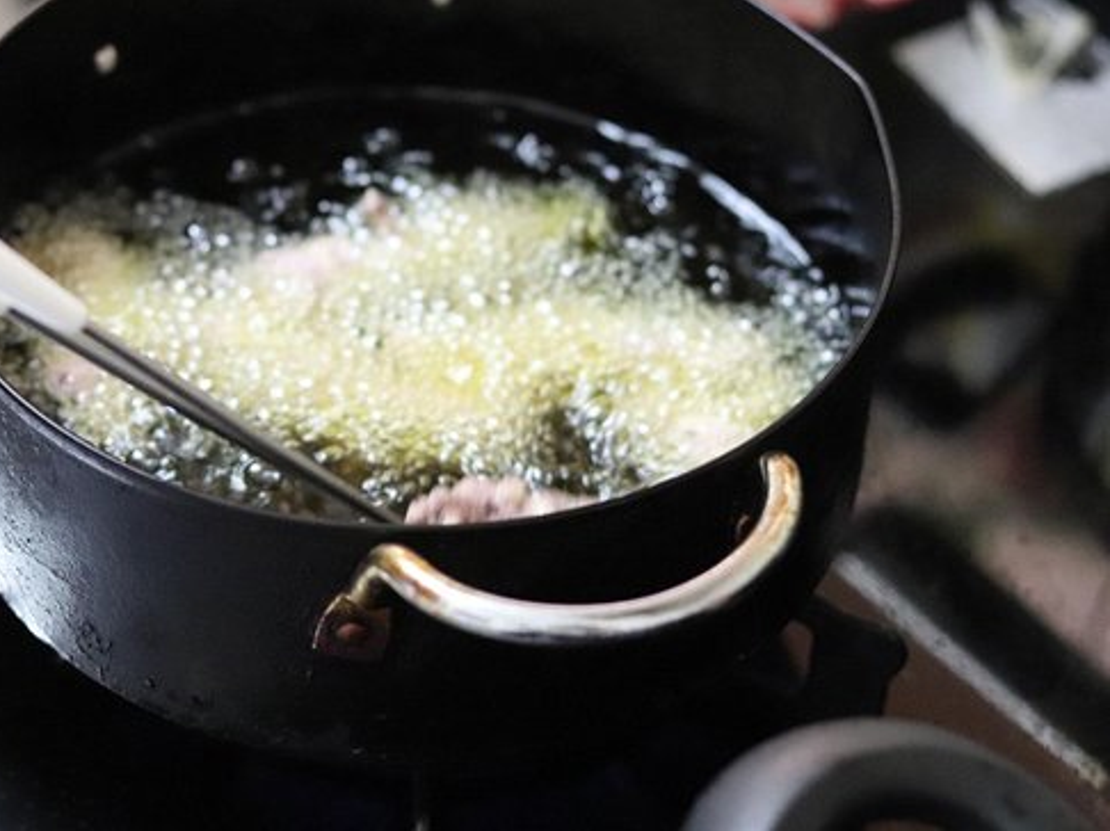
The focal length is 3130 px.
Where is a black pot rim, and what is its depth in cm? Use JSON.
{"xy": [464, 528], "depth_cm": 64.7}
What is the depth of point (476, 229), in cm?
86.2
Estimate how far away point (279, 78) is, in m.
0.90
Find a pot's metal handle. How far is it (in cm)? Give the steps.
Location: (544, 617)
Endpoints: (316, 631), (791, 539)
Size in the image = sqrt((791 - 316)**2 + (631 - 539)**2) = 484 px
Actual size ~ 9.8 cm
Distance = focal length * actual size / size in the image = 3130 * 9.8 / 484 = 63.4 cm
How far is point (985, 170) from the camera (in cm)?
94.3
